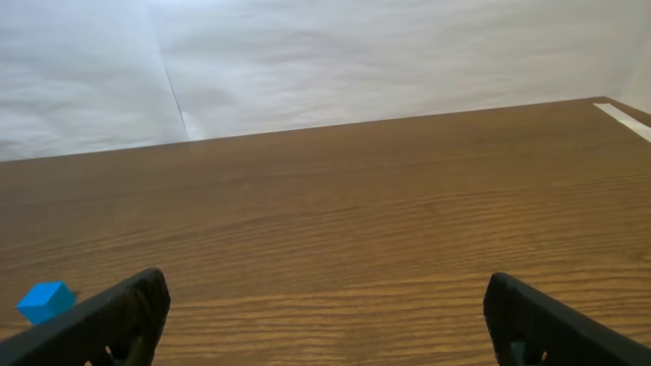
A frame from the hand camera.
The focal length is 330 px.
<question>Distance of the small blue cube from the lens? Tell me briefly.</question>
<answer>Close to 29.9 centimeters.</answer>
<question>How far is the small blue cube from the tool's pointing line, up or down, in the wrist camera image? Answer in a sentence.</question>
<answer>You need 15.8 centimeters down.</answer>
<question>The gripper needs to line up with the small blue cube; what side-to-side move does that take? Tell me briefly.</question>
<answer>About 25.3 centimeters to the left, I think.</answer>
